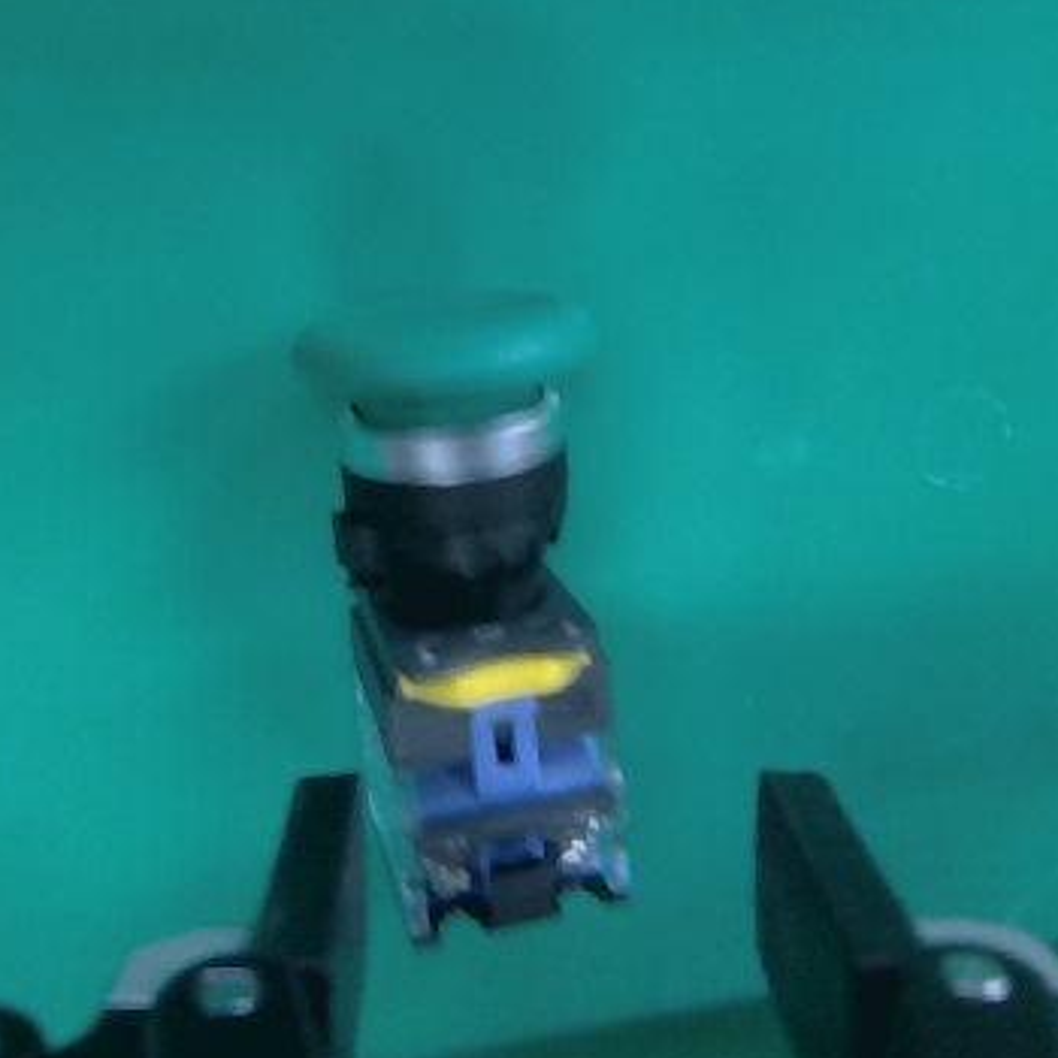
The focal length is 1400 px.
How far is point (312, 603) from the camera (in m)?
0.208
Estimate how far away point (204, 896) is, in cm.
21.1
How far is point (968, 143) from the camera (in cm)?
21.8
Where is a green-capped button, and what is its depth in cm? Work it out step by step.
Location: (421, 358)
Edges: (300, 368), (587, 353)
Size in pixels = √((587 - 300)² + (368 - 353)²) = 287 px
True size ≈ 4.1 cm
Depth = focal length × true size / size in pixels = 1400 × 4.1 / 287 = 20.0 cm
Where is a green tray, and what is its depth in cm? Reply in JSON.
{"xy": [4, 19], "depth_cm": 18.6}
